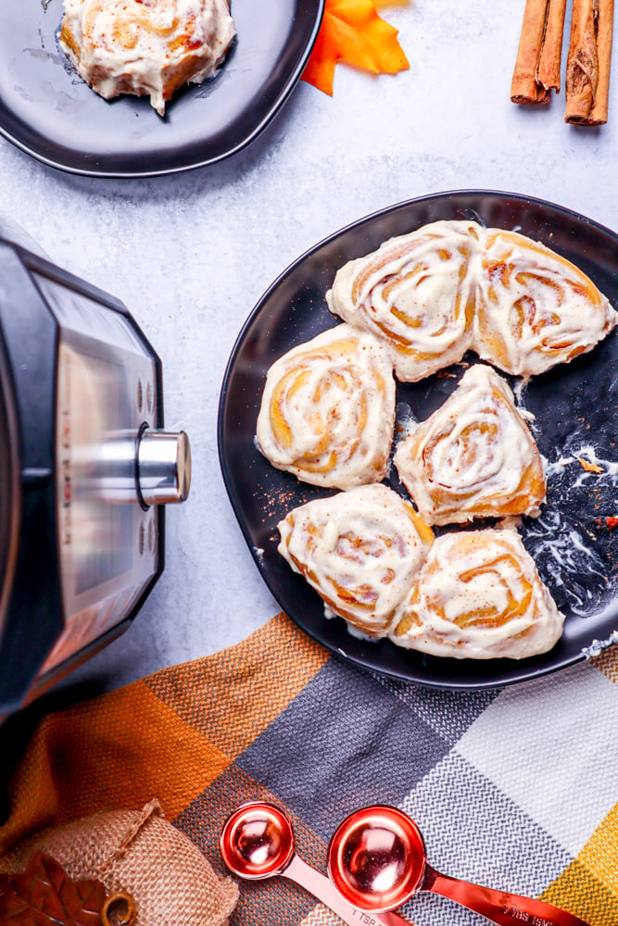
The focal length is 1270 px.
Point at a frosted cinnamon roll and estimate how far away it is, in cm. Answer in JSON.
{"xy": [478, 601], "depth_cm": 54.6}
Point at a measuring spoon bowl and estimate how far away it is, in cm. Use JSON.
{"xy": [257, 841], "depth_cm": 57.1}
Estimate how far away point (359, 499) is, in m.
0.56
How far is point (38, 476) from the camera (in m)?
0.38
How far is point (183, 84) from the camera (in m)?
0.58
